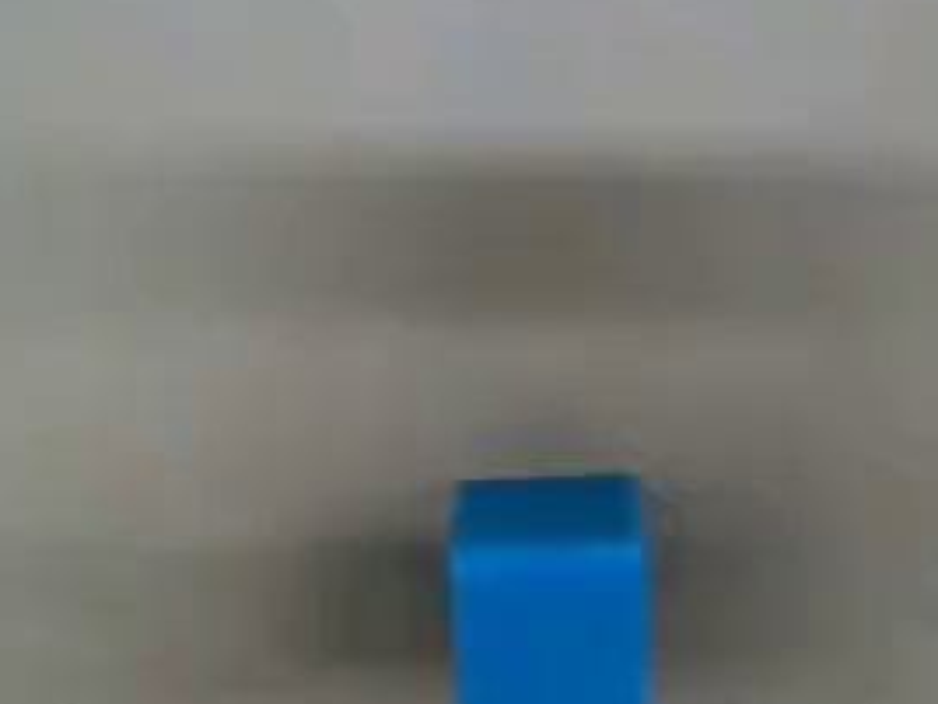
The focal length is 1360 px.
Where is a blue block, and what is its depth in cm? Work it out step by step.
Location: (547, 593)
Opposite edges: (446, 597), (652, 597)
Size in pixels = 652 − 446 = 206 px
True size ≈ 3.6 cm
Distance from the camera = focal length × true size ÷ size in pixels = 1360 × 3.6 ÷ 206 = 23.8 cm
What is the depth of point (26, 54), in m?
0.254
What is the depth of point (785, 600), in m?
0.281
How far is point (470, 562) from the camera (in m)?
0.238
